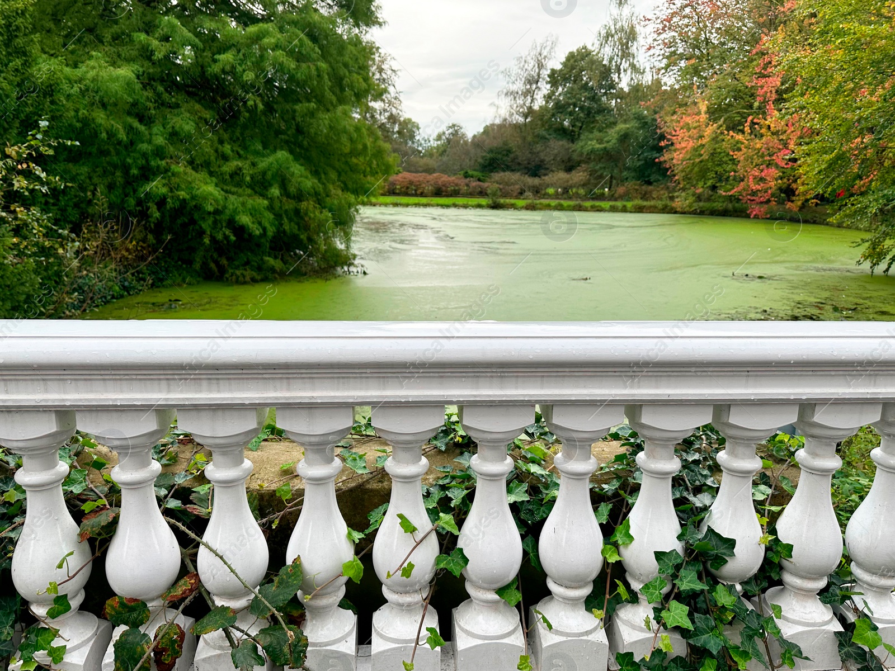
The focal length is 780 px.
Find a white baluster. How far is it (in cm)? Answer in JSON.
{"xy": [651, 521], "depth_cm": 157.1}
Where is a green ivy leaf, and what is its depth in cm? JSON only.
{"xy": [278, 589], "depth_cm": 154.9}
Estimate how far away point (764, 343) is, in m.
1.523
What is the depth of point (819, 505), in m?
1.574
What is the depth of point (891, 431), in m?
1.556
